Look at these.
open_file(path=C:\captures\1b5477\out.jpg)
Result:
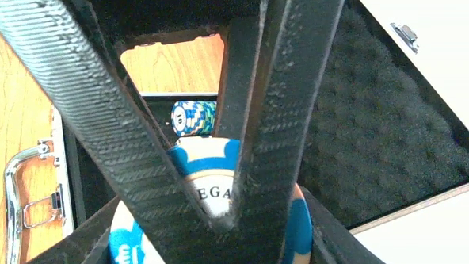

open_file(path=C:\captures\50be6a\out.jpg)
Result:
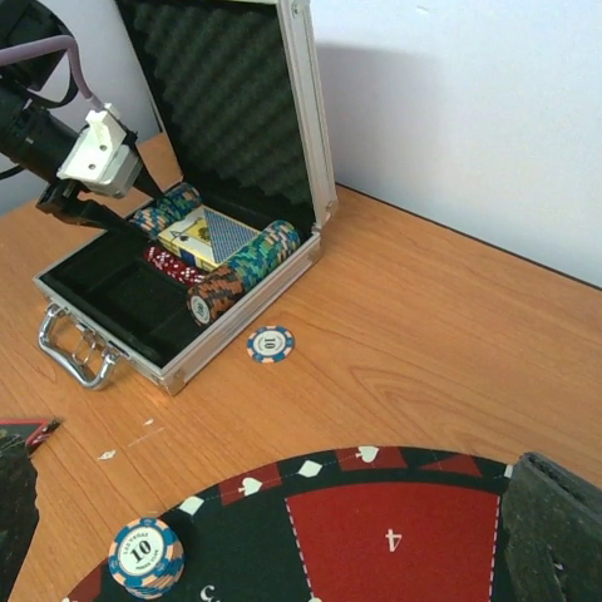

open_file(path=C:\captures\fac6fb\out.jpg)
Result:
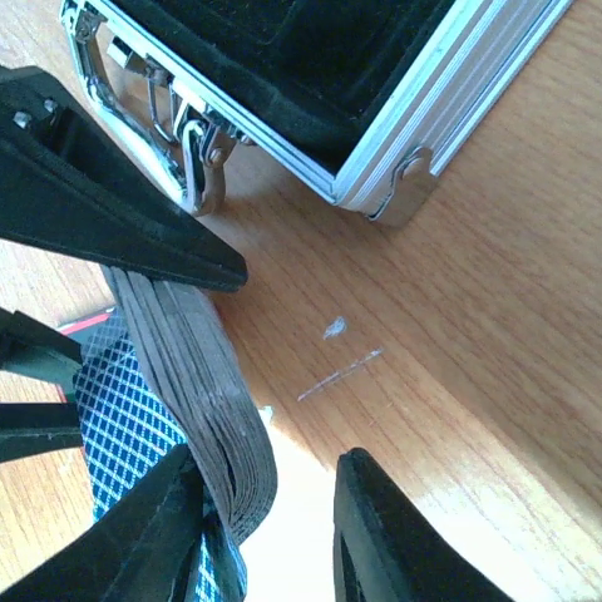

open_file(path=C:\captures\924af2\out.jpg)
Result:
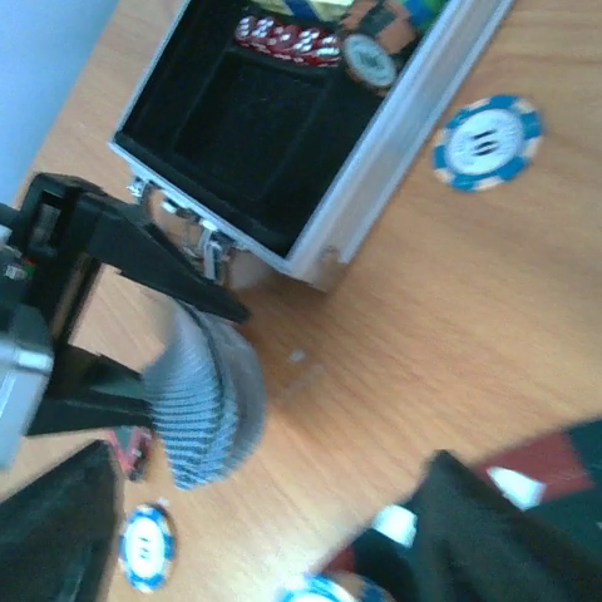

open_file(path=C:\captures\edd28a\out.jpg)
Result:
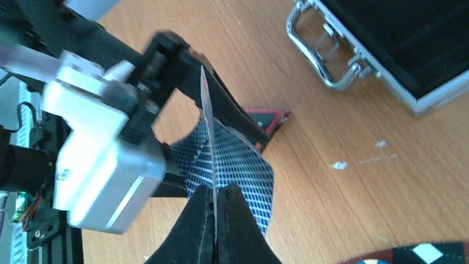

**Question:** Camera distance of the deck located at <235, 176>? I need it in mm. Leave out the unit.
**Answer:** 162

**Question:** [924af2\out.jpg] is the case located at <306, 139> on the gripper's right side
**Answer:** yes

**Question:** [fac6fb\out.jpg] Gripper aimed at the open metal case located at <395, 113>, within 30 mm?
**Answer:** no

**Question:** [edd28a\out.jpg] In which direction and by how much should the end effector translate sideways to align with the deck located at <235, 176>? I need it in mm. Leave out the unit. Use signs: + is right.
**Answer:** 8

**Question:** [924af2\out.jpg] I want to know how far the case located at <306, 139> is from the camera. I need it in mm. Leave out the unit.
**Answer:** 235

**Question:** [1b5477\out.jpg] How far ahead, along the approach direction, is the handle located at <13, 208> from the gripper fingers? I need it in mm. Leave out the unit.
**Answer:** 101

